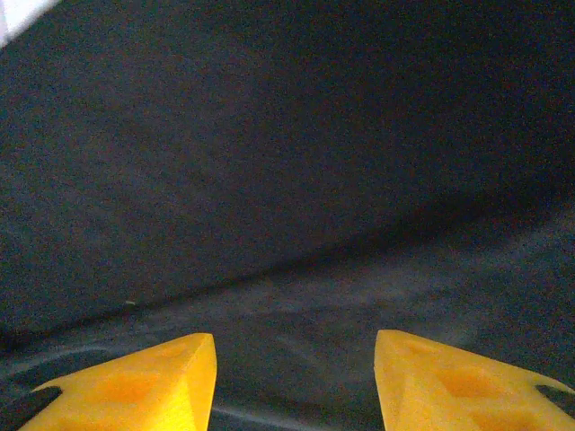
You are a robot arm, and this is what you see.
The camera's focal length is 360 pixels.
<question>Range to the spot at pixel x=517, y=357?
(A) 15.1 cm
(B) 3.3 cm
(C) 7.0 cm
(D) 32.4 cm</question>
<answer>A</answer>
<question>Does the spot at pixel x=87, y=285 appear deeper in the image than the spot at pixel x=201, y=162?
(A) No
(B) Yes</question>
<answer>B</answer>
<question>For this image, determine the depth of the spot at pixel x=338, y=279.
(A) 112.8 cm
(B) 33.5 cm
(C) 18.3 cm
(D) 61.5 cm</question>
<answer>C</answer>
<question>depth of the spot at pixel x=247, y=73
(A) 94.5 cm
(B) 55.4 cm
(C) 19.1 cm
(D) 32.5 cm</question>
<answer>C</answer>
<question>the depth at the spot at pixel x=231, y=347?
(A) 21.6 cm
(B) 46.9 cm
(C) 101.7 cm</question>
<answer>A</answer>
<question>Quick one: depth of the spot at pixel x=266, y=164?
(A) 19.2 cm
(B) 9.4 cm
(C) 4.6 cm
(D) 39.1 cm</question>
<answer>A</answer>
